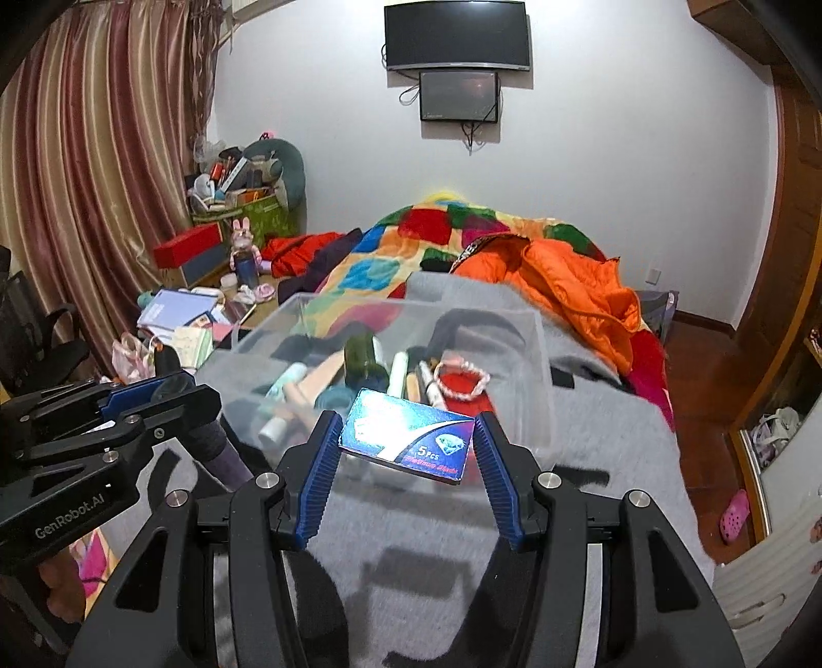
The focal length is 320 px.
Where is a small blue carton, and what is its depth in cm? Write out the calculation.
Position in the image: (406, 437)
Opposite edges: (346, 419), (468, 452)
Size in the image = √((468 - 346)² + (452 - 419)²) = 126 px
Physical size ≈ 4.7 cm
Depth = focal length × physical size / size in the image = 320 × 4.7 / 126 = 11.9 cm
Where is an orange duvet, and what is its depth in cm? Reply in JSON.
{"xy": [581, 288], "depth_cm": 46.9}
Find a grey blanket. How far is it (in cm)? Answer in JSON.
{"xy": [606, 411], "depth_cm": 25.7}
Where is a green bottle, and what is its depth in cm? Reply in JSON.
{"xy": [362, 355], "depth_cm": 28.7}
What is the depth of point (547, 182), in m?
1.40
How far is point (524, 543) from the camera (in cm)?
6.0
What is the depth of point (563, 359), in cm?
40.2
